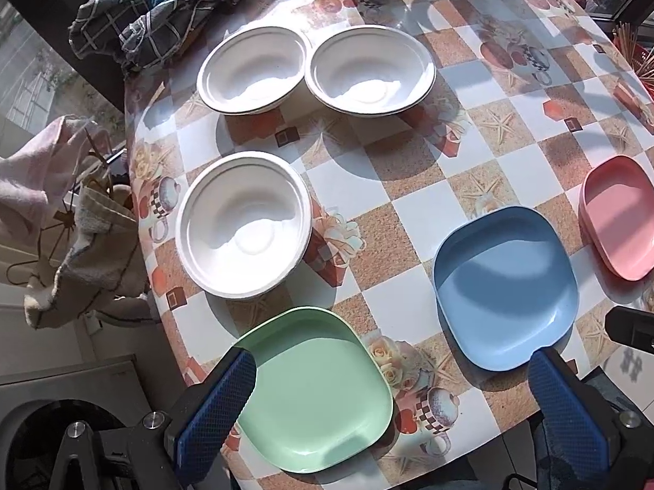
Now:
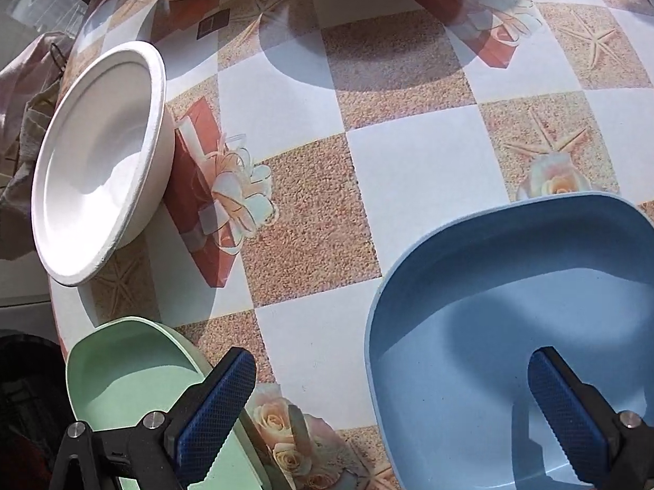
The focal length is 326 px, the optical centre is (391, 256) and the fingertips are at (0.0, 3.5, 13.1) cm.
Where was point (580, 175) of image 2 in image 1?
[499, 201]
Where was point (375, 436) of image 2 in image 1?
[434, 342]
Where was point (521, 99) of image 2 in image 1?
[465, 171]
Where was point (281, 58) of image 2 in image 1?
[345, 163]
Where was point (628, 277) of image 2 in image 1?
[536, 240]
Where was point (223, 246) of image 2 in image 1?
[337, 264]
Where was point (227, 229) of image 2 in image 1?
[338, 255]
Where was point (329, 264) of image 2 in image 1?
[396, 262]
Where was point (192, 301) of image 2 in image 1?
[320, 298]
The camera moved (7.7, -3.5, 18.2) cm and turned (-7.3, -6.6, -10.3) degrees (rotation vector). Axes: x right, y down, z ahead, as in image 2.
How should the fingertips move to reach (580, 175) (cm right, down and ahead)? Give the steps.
In image 1: (499, 201)
Lens distortion: too large to triangulate
Depth by eye ≈ 15.2 cm
Right of the camera ≈ 10.4 cm
Down from the camera ≈ -4.4 cm
From the fingertips = (right, down, depth) − fingertips = (10.4, -4.4, 15.2) − (0.0, 3.5, 13.1) = (10.4, -7.9, 2.1) cm
Between the fingers? no
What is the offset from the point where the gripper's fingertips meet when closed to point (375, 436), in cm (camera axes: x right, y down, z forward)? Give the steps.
In image 1: (434, 342)
Lens distortion: too large to triangulate
Depth by eye ≈ 15.1 cm
Right of the camera ≈ -0.8 cm
Down from the camera ≈ 9.4 cm
From the fingertips = (right, down, depth) − fingertips = (-0.8, 9.4, 15.1) − (0.0, 3.5, 13.1) = (-0.8, 5.9, 2.0) cm
Between the fingers? no
